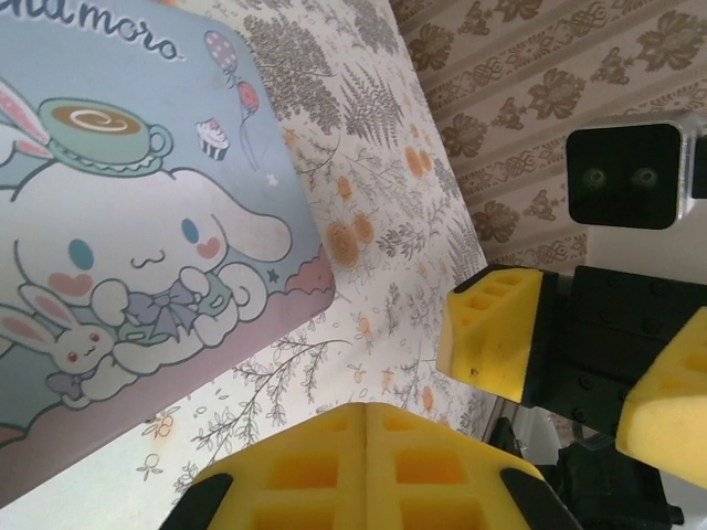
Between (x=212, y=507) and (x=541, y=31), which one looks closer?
(x=212, y=507)

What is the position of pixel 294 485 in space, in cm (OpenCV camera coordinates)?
(-1.1, 3.8, 7.3)

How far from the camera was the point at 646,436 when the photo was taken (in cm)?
10.4

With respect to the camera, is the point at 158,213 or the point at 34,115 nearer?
the point at 34,115

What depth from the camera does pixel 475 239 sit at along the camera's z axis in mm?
630

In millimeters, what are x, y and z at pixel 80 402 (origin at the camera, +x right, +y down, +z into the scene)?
(-65, 32, 100)

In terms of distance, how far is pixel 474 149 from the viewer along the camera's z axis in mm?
654

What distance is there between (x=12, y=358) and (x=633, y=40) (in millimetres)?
676

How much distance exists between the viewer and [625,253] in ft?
0.583

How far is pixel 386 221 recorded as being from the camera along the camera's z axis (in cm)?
41.7

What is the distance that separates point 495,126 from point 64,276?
0.630 metres

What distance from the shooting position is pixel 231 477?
63mm

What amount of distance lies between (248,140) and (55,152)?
73 millimetres

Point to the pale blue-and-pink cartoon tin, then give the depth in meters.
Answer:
(122, 221), 0.120 meters

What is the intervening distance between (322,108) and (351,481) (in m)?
0.357

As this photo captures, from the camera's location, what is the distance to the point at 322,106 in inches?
14.80

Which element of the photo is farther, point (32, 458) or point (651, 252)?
point (651, 252)

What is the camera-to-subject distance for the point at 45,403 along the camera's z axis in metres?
0.095
